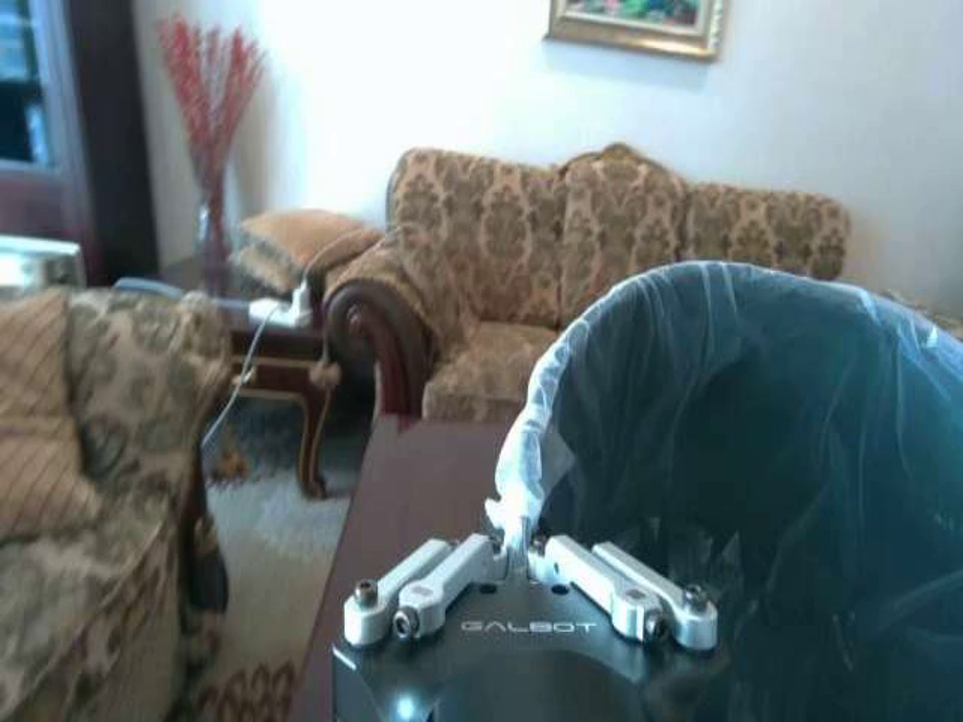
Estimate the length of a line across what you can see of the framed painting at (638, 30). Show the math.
Actual size ≈ 79.4 cm
Opposite edges: (549, 30), (721, 30)
Size in pixels = 721 - 549 = 172 px
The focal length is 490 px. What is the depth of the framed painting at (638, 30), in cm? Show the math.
Distance from the camera = focal length * actual size / size in pixels = 490 * 79.4 / 172 = 226.2 cm
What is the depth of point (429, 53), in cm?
221.9
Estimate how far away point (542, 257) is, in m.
2.111
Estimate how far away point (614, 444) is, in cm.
26.3
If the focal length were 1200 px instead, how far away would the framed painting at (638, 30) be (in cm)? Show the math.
Distance from the camera = focal length * actual size / size in pixels = 1200 * 79.4 / 172 = 554.0 cm
